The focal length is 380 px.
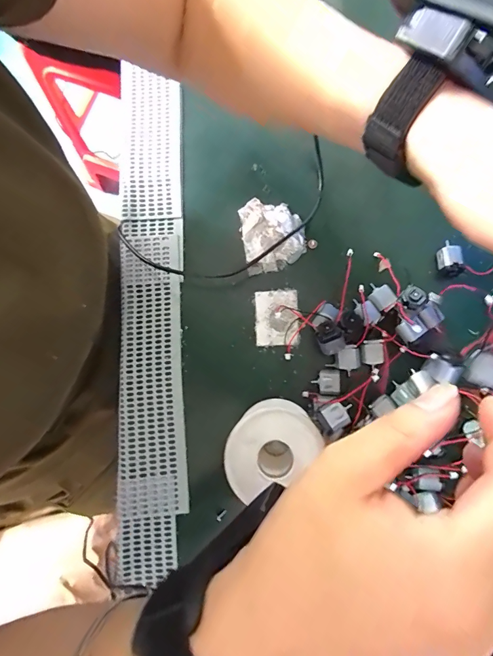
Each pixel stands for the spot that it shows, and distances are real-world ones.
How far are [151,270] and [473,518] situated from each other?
28.5cm

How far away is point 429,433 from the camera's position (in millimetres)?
135

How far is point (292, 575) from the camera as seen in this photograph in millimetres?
127

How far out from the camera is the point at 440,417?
5.41 inches

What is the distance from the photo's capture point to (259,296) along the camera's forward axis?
12.69 inches

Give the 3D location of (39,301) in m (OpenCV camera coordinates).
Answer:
(-0.111, -0.015, 0.211)

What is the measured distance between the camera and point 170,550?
1.002 ft

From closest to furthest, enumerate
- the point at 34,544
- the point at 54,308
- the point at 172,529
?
the point at 54,308, the point at 172,529, the point at 34,544

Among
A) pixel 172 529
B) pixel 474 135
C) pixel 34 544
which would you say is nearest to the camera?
pixel 474 135

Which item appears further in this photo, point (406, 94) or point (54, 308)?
point (54, 308)

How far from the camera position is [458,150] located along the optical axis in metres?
0.15

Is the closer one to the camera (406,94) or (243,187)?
(406,94)

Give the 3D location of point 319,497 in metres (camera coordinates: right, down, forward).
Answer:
(0.025, 0.056, 0.130)

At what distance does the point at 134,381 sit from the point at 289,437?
0.468ft

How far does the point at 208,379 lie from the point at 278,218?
205 millimetres

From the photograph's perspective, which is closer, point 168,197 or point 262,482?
point 262,482

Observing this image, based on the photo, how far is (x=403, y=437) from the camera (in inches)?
5.37

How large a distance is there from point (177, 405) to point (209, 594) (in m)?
0.18

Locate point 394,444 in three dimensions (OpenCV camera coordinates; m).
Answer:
(0.053, 0.041, 0.137)

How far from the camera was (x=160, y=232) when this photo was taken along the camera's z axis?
336 millimetres

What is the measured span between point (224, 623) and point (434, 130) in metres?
0.21

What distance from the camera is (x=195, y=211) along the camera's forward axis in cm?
33.5

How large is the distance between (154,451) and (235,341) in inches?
5.77
